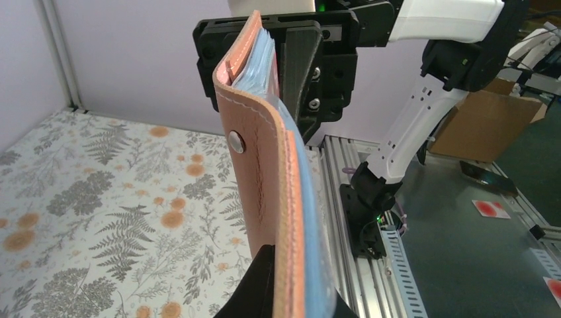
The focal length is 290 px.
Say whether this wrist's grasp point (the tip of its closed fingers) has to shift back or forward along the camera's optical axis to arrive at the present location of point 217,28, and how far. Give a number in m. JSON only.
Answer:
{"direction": "forward", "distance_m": 0.075}

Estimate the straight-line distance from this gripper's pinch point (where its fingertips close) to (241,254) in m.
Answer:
0.463

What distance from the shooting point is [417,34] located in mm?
329

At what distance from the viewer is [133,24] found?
68.3cm

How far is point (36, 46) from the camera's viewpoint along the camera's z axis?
2.128ft

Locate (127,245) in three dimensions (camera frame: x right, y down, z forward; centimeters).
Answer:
(-27.2, 15.3, 50.0)

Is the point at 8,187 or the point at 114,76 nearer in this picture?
the point at 8,187

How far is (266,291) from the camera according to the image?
2.54 inches

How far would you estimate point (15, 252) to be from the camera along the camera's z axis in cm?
45.6

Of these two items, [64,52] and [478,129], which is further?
[478,129]

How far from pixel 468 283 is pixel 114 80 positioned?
38.21 inches

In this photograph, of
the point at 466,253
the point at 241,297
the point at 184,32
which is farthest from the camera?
the point at 184,32

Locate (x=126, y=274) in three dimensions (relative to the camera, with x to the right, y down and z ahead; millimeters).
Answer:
(-254, 189, 462)

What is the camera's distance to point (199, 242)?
53.3cm

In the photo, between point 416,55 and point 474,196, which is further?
point 474,196

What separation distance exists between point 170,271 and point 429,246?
0.533 metres

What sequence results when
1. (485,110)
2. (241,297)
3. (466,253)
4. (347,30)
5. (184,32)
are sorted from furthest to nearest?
(485,110) > (184,32) > (466,253) > (347,30) > (241,297)

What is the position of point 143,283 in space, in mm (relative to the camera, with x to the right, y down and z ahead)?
(-223, 201, 457)

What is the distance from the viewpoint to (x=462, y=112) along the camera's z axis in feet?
2.678

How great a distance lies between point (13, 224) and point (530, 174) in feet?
4.469

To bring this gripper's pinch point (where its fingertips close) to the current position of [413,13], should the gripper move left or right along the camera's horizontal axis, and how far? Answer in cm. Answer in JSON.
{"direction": "right", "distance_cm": 14.2}

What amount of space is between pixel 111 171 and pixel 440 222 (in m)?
0.769

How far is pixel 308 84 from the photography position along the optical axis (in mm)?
151

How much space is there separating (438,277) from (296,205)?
63.5 centimetres

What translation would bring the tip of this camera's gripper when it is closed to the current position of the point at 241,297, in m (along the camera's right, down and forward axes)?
(-0.011, -0.005, -0.034)

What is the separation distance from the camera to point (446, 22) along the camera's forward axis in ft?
1.084

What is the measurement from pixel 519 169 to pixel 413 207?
539 mm
